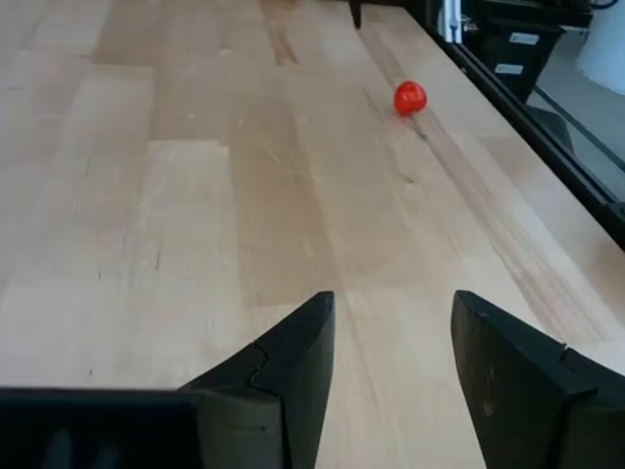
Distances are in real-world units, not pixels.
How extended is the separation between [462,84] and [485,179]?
0.153m

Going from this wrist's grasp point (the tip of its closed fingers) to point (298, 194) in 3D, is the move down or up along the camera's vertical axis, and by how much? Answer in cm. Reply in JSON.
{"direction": "up", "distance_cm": 4.3}

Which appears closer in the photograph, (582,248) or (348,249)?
(348,249)

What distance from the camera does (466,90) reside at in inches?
15.08

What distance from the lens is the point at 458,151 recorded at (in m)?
0.303

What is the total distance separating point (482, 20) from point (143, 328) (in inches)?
22.82

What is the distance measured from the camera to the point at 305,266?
0.682 feet

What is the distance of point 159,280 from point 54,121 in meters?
0.144

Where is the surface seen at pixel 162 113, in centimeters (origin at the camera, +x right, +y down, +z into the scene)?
(-9.8, -7.9, 28.7)

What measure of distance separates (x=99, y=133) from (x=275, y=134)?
105 mm

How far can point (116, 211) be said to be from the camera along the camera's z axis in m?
0.219

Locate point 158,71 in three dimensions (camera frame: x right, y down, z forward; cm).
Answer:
(-11.5, -12.2, 32.6)

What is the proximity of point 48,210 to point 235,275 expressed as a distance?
98 millimetres

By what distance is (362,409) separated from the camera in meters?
0.160

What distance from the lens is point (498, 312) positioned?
0.087m

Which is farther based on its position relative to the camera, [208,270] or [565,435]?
[208,270]

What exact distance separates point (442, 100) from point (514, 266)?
190 millimetres

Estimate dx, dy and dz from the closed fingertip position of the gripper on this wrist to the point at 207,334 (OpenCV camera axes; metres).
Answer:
(-0.062, 0.020, 0.068)

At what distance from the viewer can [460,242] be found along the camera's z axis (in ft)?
0.765

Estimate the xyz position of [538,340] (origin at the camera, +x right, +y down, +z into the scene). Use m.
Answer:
(0.041, 0.019, 0.073)

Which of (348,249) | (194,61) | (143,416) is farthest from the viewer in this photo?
(194,61)

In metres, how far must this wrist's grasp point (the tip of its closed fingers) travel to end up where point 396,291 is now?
0.098

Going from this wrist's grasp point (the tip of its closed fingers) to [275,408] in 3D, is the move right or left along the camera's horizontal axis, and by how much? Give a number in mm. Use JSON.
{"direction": "left", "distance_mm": 24}

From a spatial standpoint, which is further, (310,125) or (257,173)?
(310,125)

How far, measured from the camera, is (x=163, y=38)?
14.46 inches

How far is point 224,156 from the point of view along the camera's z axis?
0.262 metres

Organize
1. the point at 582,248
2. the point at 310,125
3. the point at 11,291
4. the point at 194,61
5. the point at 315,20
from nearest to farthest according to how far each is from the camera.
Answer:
the point at 11,291 < the point at 582,248 < the point at 310,125 < the point at 194,61 < the point at 315,20
